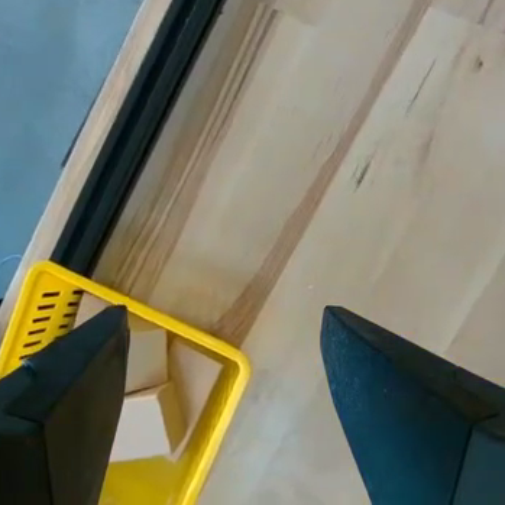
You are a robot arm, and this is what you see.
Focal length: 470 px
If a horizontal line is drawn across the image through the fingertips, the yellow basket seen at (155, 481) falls below it.
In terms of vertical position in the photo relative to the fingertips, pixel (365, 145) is further up.
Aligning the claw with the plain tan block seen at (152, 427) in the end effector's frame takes 0.029 m to the left and 0.101 m down.
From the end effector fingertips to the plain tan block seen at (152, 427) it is 0.135 m.
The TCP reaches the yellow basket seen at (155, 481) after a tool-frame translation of 0.030 m to the left, 0.159 m down and 0.108 m forward.
